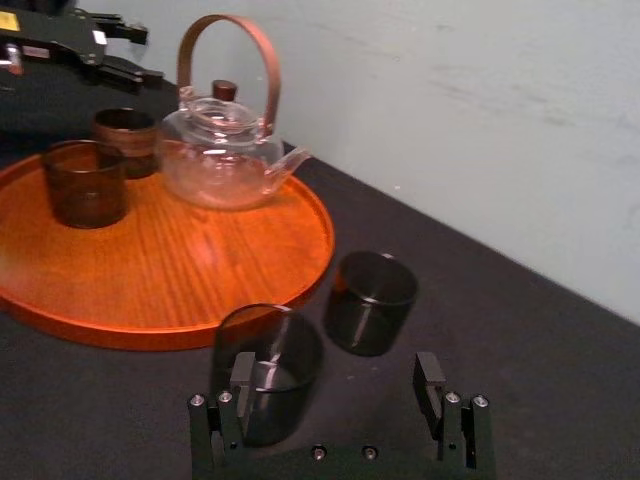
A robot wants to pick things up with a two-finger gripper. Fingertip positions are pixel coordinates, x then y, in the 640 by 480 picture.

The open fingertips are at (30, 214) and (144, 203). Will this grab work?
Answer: No

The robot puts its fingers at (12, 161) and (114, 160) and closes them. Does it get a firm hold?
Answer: No

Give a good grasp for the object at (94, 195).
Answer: [[31, 186], [137, 182]]

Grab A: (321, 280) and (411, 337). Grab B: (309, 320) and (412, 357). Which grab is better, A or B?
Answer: A

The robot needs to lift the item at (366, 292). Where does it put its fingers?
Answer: [[320, 282], [418, 322]]

